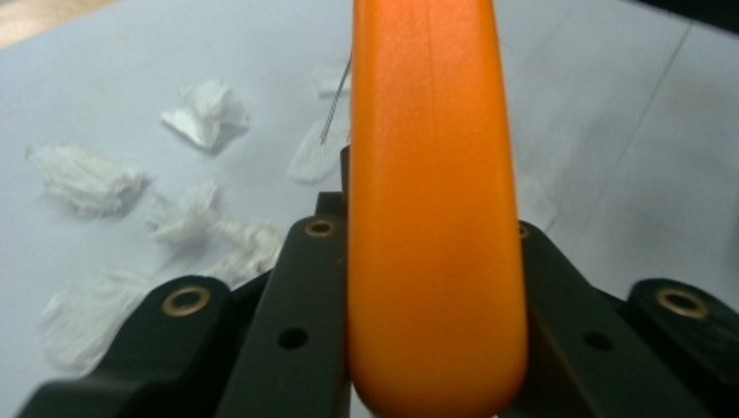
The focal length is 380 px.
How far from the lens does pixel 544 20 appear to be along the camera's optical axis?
333 millimetres

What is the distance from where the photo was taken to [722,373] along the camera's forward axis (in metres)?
0.054

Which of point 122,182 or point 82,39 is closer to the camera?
point 122,182

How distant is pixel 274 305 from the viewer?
65 mm

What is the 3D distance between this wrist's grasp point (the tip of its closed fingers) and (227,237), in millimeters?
123

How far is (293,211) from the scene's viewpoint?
210 millimetres

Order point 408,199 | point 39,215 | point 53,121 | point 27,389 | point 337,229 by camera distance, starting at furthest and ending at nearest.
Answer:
point 53,121
point 39,215
point 27,389
point 337,229
point 408,199

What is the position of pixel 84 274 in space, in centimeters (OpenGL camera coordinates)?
(-14.0, -3.2, -18.4)

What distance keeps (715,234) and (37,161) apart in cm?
38.0

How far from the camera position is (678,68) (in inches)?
12.01

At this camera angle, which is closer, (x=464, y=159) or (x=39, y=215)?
(x=464, y=159)

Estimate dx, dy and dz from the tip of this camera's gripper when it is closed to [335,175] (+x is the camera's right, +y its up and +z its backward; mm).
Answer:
(-25, 16, -118)

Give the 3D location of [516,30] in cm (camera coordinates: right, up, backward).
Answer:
(12.6, 15.4, -32.2)

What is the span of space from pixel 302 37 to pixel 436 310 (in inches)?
11.31

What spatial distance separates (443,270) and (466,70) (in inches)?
1.54

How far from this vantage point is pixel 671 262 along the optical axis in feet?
0.681

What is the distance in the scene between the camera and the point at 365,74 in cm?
7.4

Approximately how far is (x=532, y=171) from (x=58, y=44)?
0.345 meters

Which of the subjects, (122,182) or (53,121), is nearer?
(122,182)

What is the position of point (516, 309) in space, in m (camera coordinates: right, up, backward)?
(0.025, -0.017, -0.064)

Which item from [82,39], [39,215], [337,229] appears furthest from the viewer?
[82,39]

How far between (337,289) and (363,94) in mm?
37

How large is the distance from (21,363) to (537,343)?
209 millimetres

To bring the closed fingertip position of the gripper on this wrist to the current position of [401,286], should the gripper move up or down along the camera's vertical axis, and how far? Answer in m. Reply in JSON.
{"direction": "down", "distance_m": 0.018}

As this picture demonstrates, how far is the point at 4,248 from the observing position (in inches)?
7.45

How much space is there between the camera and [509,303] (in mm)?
63

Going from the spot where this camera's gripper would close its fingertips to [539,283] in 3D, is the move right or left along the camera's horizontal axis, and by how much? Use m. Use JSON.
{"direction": "right", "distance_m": 0.028}
